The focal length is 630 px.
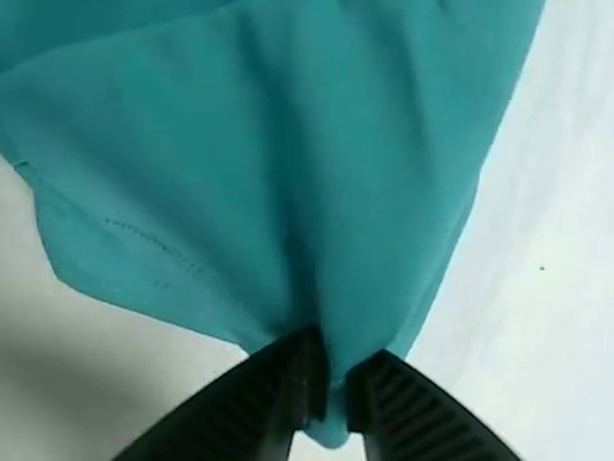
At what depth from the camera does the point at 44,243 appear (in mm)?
196

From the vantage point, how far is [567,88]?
165mm

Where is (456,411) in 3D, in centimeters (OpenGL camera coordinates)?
(2.5, -3.1, -10.4)

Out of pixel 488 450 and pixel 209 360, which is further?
pixel 209 360

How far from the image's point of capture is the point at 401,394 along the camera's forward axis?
0.366 ft

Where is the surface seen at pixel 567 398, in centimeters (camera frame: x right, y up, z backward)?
(8.6, -5.6, -20.1)

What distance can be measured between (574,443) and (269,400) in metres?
0.145

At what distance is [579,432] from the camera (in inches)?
8.08

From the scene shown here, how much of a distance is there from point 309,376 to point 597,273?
0.345 ft

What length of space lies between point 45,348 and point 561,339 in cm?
16.9

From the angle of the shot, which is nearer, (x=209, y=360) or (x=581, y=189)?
(x=581, y=189)

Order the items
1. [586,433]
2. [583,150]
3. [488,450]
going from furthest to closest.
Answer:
[586,433], [583,150], [488,450]

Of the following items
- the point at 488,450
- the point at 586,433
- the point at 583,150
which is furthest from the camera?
the point at 586,433

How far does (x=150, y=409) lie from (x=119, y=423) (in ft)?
0.045

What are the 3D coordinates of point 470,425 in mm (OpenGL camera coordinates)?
(26, -32, -100)

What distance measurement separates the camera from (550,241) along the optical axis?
18.1 centimetres

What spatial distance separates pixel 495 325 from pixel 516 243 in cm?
2.9

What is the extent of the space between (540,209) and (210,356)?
115 millimetres

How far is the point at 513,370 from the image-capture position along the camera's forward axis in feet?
0.654

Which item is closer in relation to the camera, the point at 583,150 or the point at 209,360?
the point at 583,150

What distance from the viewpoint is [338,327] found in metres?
0.137

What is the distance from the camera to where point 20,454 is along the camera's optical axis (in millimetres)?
240

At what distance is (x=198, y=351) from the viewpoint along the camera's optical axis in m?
0.212
